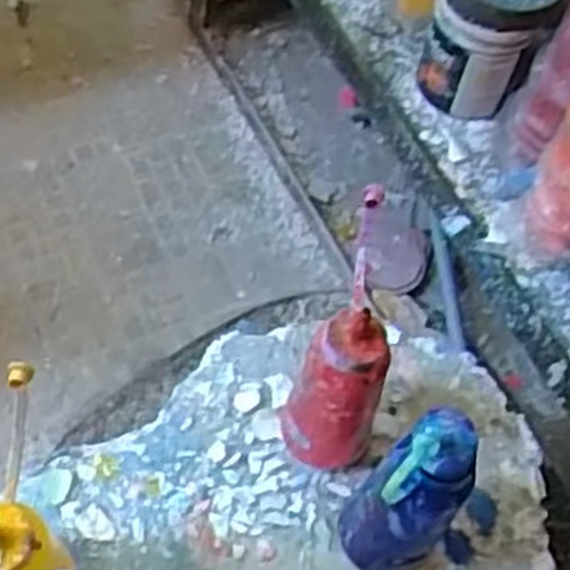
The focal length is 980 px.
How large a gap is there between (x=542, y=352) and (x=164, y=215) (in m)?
0.60

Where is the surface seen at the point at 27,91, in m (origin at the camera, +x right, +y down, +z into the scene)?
(-0.396, -0.299, 1.497)

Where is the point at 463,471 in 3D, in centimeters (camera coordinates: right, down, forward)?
(11.1, 11.6, 61.9)

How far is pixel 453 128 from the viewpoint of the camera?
1.10 metres

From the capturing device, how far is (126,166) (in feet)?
4.61

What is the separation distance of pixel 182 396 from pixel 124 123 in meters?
0.73

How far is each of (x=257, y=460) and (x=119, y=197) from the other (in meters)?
0.66

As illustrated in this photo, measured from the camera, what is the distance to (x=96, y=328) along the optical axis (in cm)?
128.2

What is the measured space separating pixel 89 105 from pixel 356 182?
1.392ft

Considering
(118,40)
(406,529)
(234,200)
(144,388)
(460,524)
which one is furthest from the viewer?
(118,40)

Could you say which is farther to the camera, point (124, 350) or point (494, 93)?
point (124, 350)

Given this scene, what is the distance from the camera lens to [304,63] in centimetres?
154.7

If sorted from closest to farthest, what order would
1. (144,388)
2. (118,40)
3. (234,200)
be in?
(144,388) < (234,200) < (118,40)

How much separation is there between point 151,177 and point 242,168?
0.441 ft

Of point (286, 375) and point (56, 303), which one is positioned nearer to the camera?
point (286, 375)

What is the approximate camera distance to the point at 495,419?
846 mm

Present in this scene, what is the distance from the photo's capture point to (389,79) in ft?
3.68

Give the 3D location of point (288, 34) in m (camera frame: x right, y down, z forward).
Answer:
(0.006, -0.400, 1.562)

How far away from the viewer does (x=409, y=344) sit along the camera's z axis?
87.5 cm

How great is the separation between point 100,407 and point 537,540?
60.7cm

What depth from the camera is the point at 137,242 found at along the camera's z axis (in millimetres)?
1360

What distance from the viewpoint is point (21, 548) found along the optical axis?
1.937 feet

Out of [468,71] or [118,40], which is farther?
[118,40]
